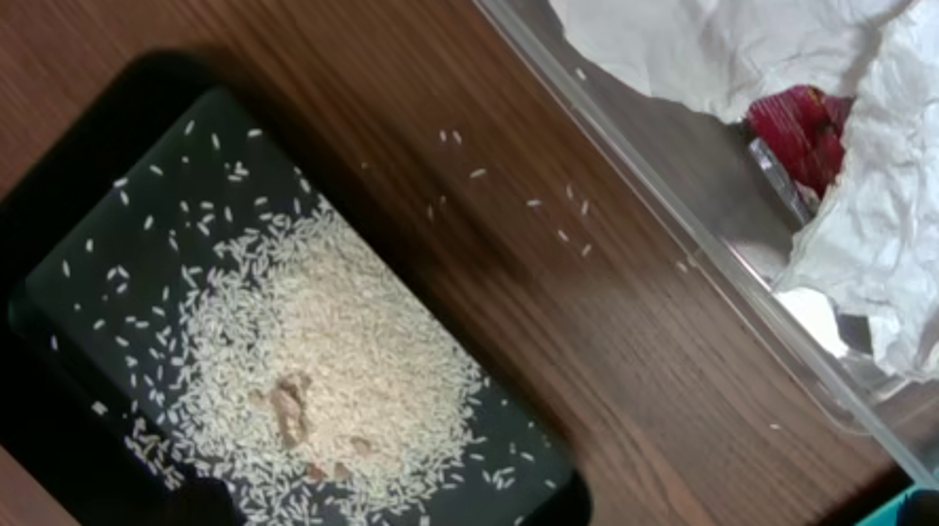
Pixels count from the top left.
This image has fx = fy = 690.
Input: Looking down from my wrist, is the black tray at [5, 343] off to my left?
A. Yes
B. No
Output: A
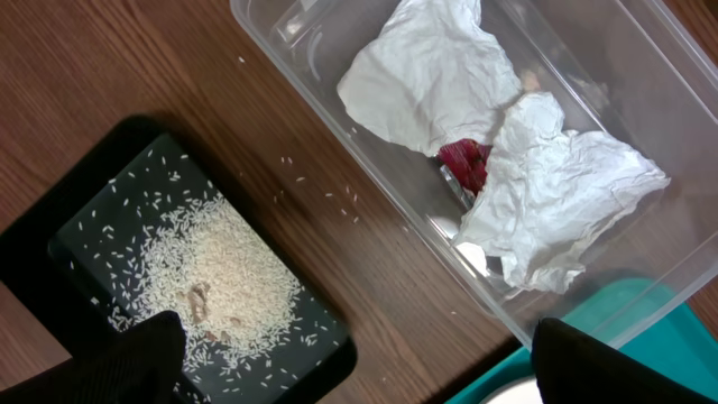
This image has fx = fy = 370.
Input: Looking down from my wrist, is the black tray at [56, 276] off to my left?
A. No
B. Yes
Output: B
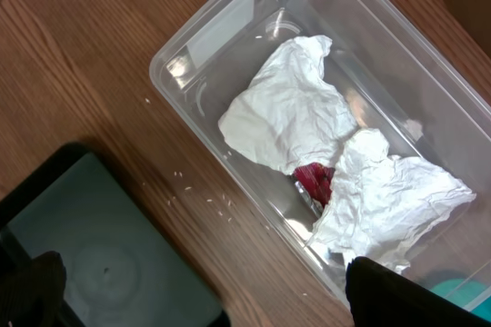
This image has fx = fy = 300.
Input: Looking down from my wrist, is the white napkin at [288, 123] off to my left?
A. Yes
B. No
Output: B
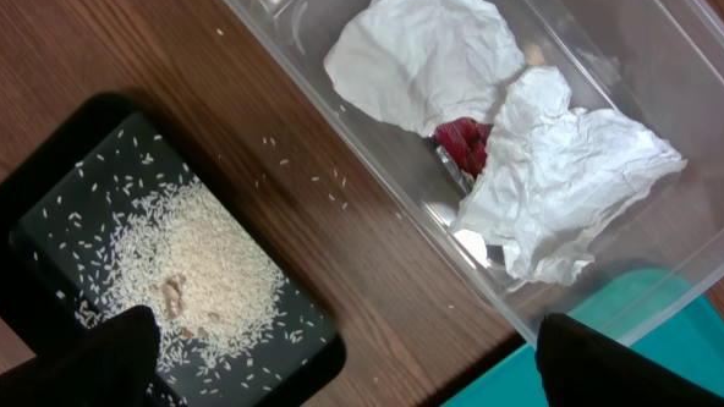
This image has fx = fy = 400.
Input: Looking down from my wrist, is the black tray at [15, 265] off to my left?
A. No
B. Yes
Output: B
